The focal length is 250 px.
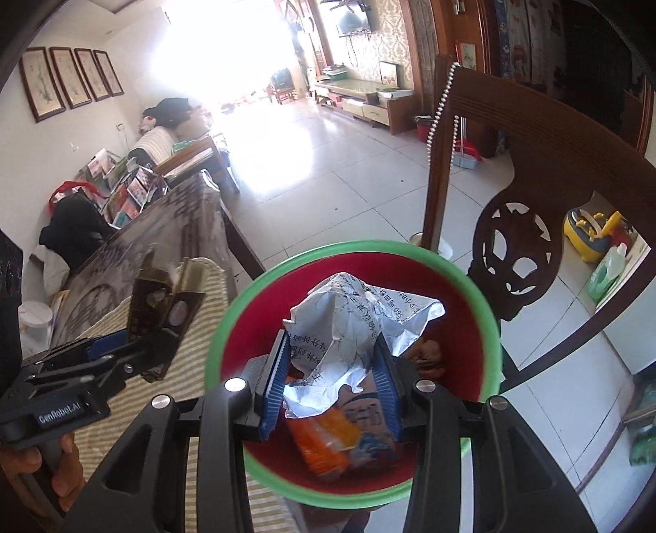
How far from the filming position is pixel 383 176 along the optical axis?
167.1 centimetres

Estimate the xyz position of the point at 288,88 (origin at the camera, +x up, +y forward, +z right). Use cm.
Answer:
(350.2, 371.3, -73.5)

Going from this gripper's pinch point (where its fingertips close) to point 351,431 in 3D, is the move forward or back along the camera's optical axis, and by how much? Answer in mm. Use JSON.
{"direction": "forward", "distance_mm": 51}

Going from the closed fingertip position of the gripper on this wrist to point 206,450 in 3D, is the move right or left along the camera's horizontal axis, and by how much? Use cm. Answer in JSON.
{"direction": "left", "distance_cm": 3.2}

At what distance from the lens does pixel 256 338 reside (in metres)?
0.248

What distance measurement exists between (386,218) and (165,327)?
1.392 metres

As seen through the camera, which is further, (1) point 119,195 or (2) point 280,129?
(2) point 280,129

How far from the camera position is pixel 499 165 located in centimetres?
150.9

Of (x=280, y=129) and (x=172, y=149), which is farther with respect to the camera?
(x=280, y=129)

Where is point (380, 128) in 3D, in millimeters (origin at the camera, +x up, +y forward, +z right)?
(1525, 2235, 534)

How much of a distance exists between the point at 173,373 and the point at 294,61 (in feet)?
16.763

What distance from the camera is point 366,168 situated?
1787 mm

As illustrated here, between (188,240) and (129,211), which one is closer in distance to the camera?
(188,240)

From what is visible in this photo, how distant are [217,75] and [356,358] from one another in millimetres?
5265

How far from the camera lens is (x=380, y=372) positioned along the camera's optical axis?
3.80 inches

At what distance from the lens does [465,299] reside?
19.0 centimetres

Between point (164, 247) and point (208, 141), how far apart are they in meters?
1.703

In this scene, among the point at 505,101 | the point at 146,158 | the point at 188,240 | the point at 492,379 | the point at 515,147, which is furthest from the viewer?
the point at 146,158

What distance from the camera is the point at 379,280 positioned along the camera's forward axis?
0.266 m

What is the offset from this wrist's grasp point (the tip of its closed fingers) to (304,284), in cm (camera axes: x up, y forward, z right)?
(2.8, 14.4, -2.7)

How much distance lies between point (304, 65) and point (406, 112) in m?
2.962

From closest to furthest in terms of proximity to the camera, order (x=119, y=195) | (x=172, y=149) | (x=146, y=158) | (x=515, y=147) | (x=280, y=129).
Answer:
1. (x=515, y=147)
2. (x=119, y=195)
3. (x=146, y=158)
4. (x=172, y=149)
5. (x=280, y=129)

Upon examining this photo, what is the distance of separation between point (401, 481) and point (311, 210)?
62.39 inches

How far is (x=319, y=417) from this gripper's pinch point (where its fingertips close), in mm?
106

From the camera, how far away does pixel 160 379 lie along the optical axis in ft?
0.451

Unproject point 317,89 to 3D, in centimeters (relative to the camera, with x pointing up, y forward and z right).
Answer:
(270.5, 292.0, -14.9)

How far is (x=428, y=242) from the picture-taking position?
0.483 metres
